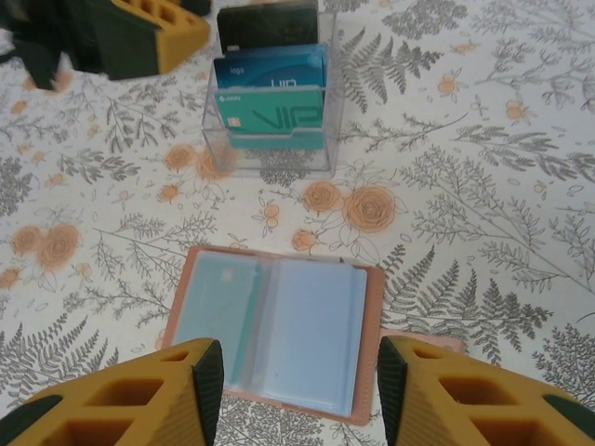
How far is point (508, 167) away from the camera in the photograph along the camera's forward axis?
274mm

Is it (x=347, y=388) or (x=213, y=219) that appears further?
(x=213, y=219)

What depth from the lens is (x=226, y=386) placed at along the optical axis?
255 millimetres

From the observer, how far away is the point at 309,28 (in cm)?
28.6

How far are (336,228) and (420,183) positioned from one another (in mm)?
75

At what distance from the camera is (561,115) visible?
0.28 metres

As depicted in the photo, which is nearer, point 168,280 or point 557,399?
point 557,399

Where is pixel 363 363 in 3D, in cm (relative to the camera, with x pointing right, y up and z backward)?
(4.3, -9.5, -24.5)

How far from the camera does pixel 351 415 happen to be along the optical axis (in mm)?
236

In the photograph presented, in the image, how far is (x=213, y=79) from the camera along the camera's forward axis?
31.5cm

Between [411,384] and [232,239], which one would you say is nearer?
[411,384]

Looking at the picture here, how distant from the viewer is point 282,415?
0.811 feet

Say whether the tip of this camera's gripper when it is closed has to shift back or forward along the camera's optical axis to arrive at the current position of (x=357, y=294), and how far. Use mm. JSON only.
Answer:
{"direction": "forward", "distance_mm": 160}

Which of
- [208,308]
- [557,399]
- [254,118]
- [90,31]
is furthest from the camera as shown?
[254,118]

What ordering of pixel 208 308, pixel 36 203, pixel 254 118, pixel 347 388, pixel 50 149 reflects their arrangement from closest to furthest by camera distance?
pixel 347 388, pixel 208 308, pixel 254 118, pixel 36 203, pixel 50 149

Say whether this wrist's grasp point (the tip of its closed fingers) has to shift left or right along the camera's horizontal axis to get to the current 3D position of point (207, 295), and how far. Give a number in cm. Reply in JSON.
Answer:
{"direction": "left", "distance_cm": 7.0}

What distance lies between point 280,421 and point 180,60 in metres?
0.24

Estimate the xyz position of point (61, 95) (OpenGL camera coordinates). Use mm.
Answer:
(-279, 150, -428)

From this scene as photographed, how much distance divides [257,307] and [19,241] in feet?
0.88

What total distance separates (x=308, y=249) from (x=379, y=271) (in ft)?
0.19

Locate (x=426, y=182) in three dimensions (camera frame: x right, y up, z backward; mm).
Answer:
(99, 31, -285)

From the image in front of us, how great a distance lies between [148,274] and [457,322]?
246mm

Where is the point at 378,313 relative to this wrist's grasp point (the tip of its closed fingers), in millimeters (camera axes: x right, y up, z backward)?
(55, -29, -160)

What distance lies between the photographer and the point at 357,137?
0.31m

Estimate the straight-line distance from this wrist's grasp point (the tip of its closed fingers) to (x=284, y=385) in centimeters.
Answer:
17.2

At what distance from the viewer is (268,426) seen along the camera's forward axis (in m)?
0.25

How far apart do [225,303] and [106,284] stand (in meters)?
0.12
